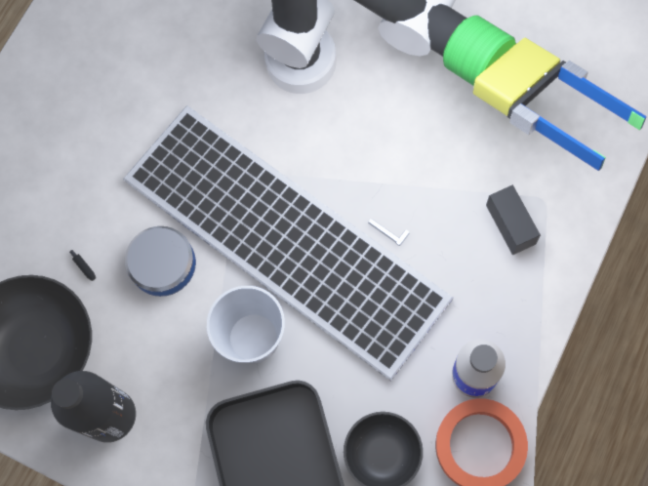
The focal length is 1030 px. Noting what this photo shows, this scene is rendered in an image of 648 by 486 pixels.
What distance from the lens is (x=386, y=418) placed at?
1237 millimetres

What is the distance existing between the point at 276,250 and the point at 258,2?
1.193 feet

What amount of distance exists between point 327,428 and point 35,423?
36.1 centimetres

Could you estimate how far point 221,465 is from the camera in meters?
1.24

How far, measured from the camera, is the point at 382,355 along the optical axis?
126.3cm

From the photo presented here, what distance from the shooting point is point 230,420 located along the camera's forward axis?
1.26m

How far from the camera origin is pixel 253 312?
1290 millimetres

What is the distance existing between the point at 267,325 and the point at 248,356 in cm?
4.6

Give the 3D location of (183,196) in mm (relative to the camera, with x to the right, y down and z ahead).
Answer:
(-180, -59, 1333)

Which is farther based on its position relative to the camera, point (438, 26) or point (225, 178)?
point (225, 178)

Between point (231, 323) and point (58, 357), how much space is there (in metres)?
0.22

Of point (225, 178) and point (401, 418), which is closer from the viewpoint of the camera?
point (401, 418)

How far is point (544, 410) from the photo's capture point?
6.595 ft

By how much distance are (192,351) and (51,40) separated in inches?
19.00

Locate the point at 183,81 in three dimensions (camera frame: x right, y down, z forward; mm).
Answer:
(-189, -218, 1399)

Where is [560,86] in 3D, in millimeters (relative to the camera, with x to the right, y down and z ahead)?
(315, -208, 1370)

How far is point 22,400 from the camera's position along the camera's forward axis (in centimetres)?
125.8

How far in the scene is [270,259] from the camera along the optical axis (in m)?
1.30

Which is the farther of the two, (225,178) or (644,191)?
(644,191)

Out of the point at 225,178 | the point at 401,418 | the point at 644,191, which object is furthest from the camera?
the point at 644,191

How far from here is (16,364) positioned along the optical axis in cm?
129.4

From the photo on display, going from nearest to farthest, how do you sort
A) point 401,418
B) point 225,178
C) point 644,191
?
point 401,418 < point 225,178 < point 644,191

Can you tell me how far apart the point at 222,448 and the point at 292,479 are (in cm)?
9.2
